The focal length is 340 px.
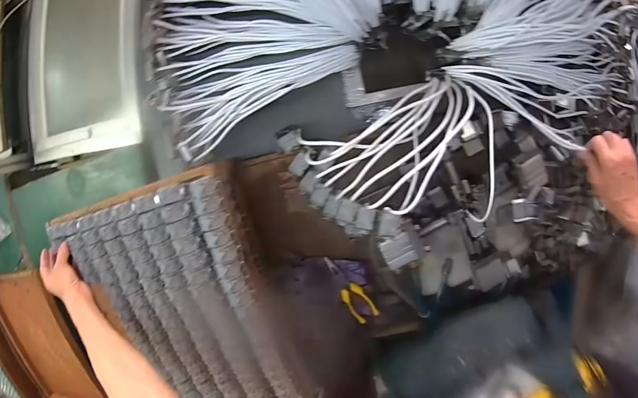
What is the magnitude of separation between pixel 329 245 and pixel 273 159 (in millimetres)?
180

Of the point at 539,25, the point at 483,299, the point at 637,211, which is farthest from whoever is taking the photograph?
the point at 483,299

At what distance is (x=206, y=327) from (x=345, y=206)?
28.9 cm

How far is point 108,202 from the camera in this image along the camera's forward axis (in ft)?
1.541

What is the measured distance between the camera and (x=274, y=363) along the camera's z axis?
0.495 m

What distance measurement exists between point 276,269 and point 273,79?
0.313m

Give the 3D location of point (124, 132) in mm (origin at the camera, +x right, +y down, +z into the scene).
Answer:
(-385, -124, 570)

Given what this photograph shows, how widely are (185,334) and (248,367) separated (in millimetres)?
116

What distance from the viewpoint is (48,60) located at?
58.8 centimetres

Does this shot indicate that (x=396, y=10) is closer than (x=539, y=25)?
No

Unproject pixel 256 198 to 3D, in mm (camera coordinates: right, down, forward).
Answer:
(-107, 0, 562)

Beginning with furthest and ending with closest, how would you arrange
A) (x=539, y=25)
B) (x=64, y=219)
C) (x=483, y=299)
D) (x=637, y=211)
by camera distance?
(x=483, y=299) > (x=64, y=219) > (x=539, y=25) > (x=637, y=211)

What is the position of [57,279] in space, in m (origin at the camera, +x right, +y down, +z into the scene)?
(-0.449, 0.146, 0.431)

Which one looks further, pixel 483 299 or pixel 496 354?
pixel 483 299

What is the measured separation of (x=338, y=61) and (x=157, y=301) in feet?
1.553

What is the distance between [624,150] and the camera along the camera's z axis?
12.52 inches

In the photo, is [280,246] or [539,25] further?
[280,246]

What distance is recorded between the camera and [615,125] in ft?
1.504

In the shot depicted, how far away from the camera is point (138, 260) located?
0.457 meters

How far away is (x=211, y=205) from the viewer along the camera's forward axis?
0.435 meters

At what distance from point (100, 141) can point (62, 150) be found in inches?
5.34

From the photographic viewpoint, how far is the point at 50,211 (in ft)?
2.009

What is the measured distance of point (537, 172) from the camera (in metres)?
0.454
